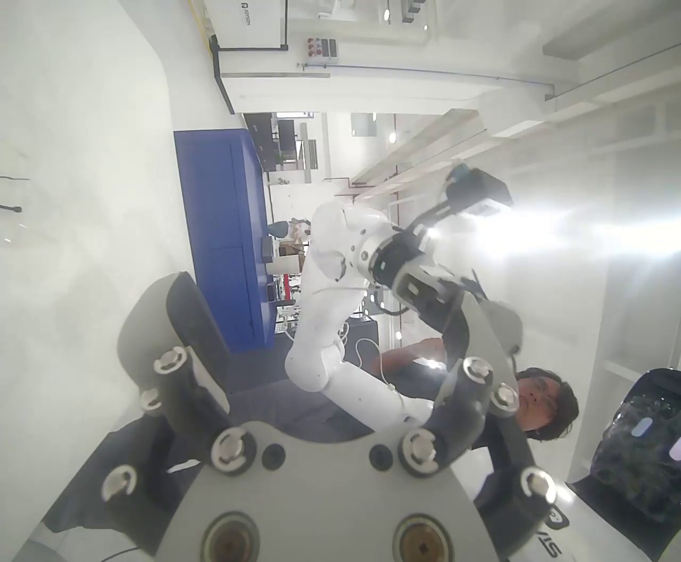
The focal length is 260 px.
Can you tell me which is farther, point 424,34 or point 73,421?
point 424,34

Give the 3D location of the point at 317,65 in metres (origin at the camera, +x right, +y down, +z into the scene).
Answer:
(-0.206, -3.350, 3.809)

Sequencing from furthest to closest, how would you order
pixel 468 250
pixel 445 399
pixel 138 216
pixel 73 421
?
1. pixel 468 250
2. pixel 138 216
3. pixel 73 421
4. pixel 445 399

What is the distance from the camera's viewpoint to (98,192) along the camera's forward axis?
0.31 m

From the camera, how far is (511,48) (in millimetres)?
3811

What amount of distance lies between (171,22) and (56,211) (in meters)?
3.25

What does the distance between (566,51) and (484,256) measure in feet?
11.89

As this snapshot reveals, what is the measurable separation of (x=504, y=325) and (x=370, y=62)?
5066mm

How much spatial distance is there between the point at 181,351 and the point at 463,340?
0.10 metres

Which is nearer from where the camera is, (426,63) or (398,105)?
(426,63)

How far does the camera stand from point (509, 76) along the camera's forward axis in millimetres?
3943

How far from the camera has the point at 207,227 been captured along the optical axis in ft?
2.21

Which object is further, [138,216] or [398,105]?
[398,105]

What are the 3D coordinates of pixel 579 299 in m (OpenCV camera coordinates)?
(3.701, 0.268, 3.590)

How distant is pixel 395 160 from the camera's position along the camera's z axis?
6924 mm

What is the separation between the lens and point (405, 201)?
23.785ft

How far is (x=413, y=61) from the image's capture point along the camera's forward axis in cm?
388.0

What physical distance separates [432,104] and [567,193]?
2682 mm

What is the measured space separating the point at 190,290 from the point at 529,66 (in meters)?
6.22

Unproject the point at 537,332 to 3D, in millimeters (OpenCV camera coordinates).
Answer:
(3478, 867, 4146)

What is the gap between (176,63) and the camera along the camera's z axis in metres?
2.29

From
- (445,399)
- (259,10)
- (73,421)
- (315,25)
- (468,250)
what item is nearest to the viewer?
(445,399)

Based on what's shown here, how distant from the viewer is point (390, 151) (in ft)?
21.74
